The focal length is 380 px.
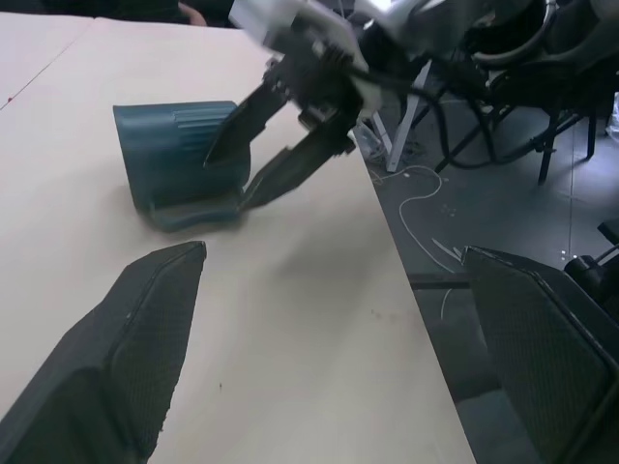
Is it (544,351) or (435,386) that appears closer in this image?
(544,351)

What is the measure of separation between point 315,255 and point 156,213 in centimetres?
13.2

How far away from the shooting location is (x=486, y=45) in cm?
29.6

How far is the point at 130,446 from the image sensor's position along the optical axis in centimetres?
6.3

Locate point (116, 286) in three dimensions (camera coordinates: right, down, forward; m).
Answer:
(-0.036, 0.010, 0.071)

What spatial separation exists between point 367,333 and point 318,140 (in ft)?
0.446

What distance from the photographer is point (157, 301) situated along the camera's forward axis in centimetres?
7.0

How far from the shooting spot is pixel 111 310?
6.5cm

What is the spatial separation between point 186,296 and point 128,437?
3.1 cm

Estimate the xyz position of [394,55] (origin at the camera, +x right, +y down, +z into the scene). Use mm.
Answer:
(55, -117, 249)

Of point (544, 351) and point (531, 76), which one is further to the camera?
point (531, 76)

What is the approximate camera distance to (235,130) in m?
0.279

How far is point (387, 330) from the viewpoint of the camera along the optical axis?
0.267 metres

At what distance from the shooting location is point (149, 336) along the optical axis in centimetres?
6.6

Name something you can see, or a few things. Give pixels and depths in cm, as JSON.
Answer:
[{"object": "dark teal mug", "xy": [174, 155], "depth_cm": 28.3}]

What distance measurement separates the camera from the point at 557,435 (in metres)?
0.065

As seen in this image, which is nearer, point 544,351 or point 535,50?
point 544,351

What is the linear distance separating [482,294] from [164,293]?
0.072 metres
